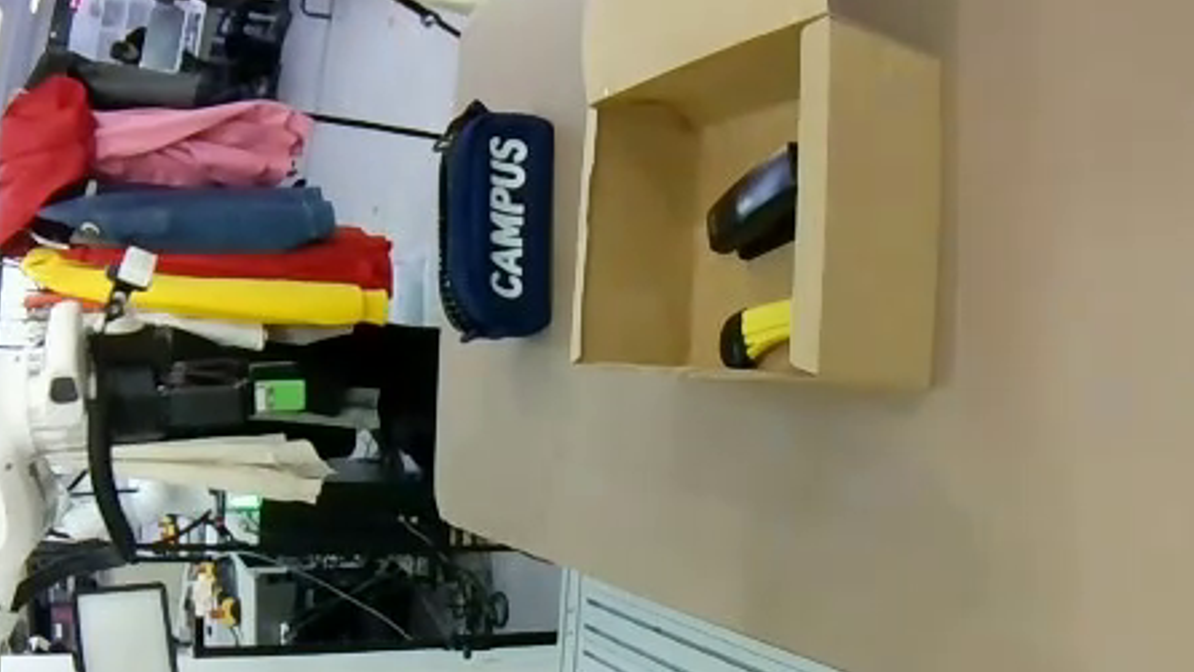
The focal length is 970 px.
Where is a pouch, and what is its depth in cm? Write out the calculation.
Position in the image: (499, 220)
Edge pixels: (493, 339), (497, 114)
Span in pixels = √((497 − 493)² + (339 − 114)²) = 225 px
True span ≈ 20.7 cm
Depth = focal length × true span / span in pixels = 970 × 20.7 / 225 = 89.2 cm
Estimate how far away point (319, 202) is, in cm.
193.9
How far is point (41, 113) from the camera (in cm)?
170.6
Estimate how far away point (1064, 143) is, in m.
0.40
